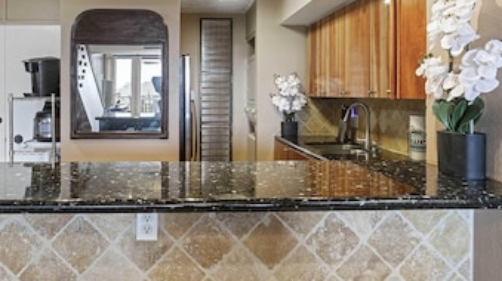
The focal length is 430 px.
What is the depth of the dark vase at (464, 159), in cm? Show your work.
Edge pixels: (464, 133), (464, 181)
Real size ~ 16.1 cm
Apparent size = 181 - 133 = 48 px
Depth = focal length * real size / apparent size = 430 * 16.1 / 48 = 144.2 cm
